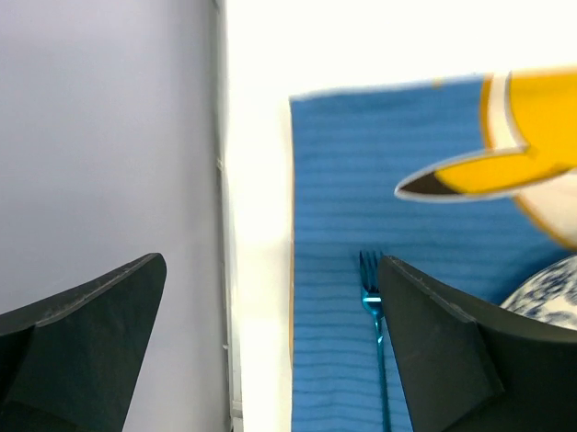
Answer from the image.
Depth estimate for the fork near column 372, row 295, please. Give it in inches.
11.2 in
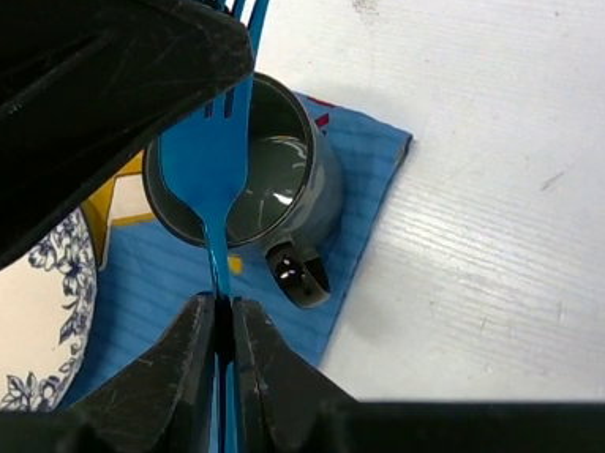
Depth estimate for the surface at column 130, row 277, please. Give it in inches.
15.4 in
